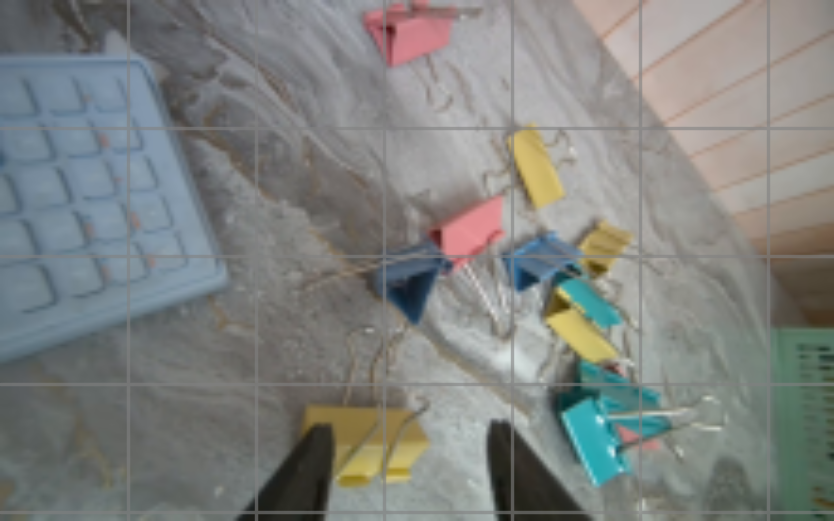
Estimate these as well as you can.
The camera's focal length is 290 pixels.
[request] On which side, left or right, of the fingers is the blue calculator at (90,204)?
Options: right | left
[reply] left
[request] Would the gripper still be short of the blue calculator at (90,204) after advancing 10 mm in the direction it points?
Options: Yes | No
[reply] Yes
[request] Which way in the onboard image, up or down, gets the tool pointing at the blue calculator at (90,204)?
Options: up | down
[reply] up
